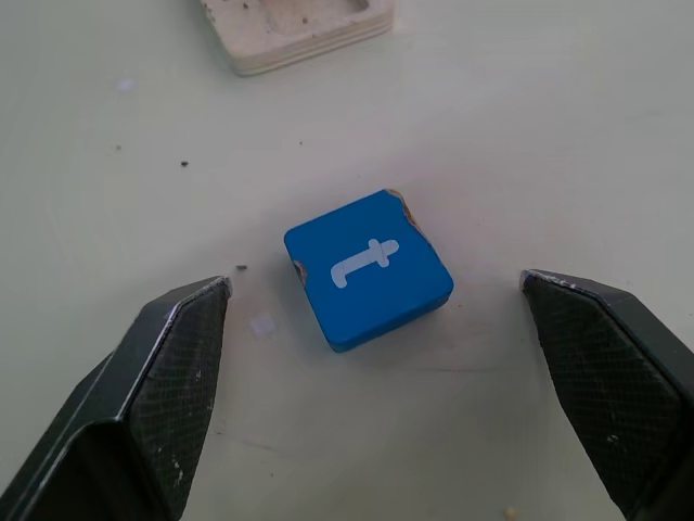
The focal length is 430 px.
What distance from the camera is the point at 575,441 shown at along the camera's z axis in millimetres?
88

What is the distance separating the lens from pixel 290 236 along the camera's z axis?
0.339 feet

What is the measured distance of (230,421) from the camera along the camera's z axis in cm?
9.6

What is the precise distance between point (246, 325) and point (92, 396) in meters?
0.05

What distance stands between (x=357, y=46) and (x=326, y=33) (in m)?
0.01

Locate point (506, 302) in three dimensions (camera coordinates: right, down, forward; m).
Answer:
(0.041, 0.010, 0.106)

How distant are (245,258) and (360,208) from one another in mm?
34

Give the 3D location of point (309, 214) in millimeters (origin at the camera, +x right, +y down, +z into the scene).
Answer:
(-9, -13, 120)

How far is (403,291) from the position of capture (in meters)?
0.10

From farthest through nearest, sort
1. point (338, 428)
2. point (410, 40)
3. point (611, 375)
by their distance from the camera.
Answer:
point (410, 40) → point (338, 428) → point (611, 375)

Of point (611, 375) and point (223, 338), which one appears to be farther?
point (223, 338)

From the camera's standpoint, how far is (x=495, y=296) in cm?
10.7

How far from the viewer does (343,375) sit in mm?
100

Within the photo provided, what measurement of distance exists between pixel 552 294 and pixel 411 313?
0.03 metres

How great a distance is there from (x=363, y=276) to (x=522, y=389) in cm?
4.4

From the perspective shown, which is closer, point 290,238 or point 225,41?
point 290,238

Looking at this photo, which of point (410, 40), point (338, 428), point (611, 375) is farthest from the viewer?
point (410, 40)

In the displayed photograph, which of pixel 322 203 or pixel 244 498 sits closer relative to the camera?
pixel 244 498

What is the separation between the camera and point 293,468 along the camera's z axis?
3.60 inches

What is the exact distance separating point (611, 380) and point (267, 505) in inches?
2.75

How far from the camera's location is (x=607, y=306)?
7.2 cm

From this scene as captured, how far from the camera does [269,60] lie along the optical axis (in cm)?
14.3

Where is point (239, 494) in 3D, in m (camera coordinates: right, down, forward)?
(-0.021, 0.049, 0.089)
